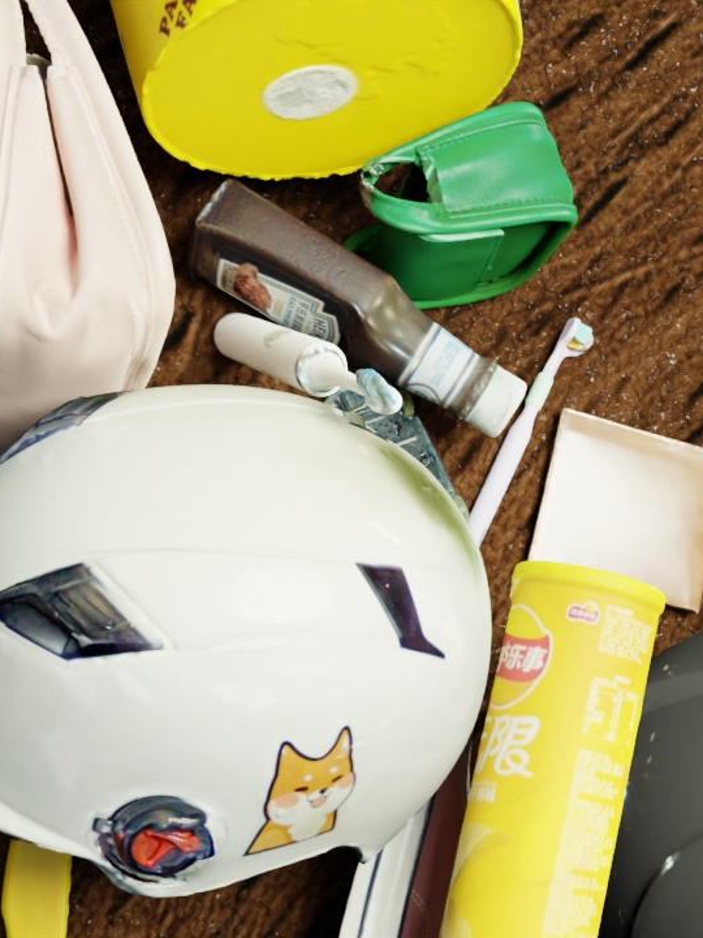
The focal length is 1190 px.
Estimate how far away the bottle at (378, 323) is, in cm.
65.0
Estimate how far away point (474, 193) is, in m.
0.621
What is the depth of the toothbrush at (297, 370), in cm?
57.5
